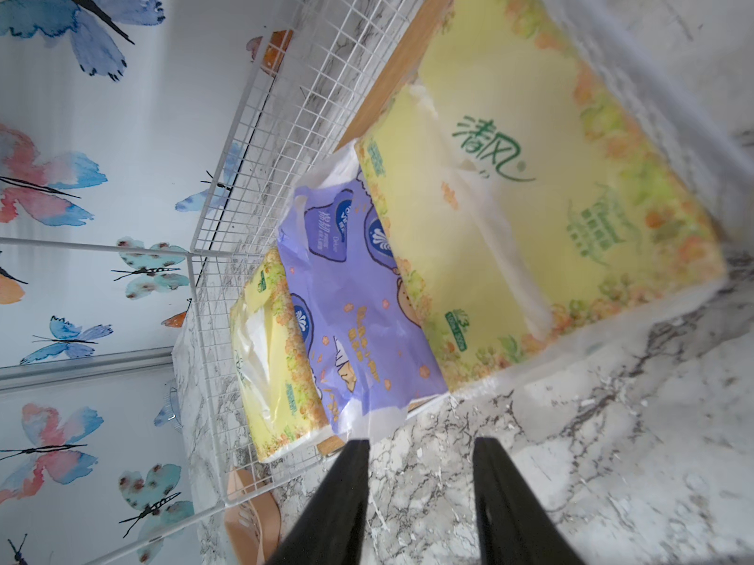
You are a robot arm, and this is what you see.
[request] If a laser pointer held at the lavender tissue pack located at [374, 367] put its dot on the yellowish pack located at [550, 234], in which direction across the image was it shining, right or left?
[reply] right
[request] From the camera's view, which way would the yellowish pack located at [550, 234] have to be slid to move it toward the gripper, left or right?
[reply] left
